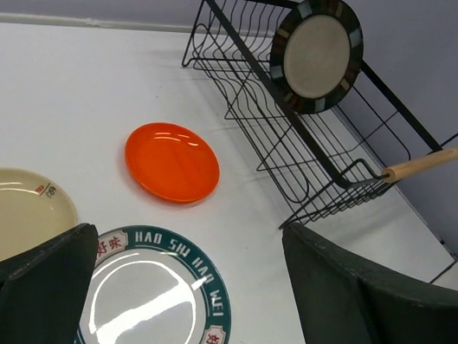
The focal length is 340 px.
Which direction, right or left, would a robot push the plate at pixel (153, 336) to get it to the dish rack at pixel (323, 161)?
right
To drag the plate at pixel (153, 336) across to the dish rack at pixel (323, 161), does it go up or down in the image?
up
